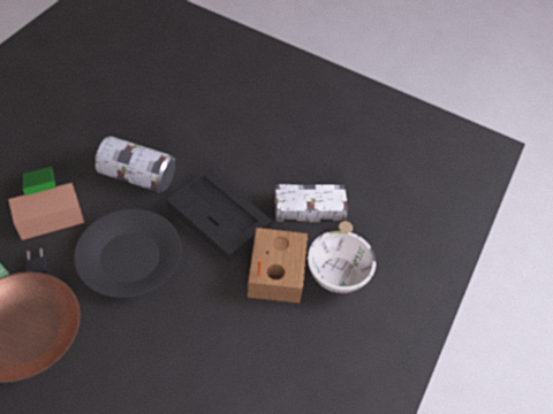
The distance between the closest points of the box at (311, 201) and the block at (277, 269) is 4.9 centimetres.
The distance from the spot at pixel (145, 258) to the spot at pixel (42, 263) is 15.6 centimetres.
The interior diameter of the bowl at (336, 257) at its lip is 9.9 centimetres.
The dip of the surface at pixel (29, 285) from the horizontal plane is 42 deg.
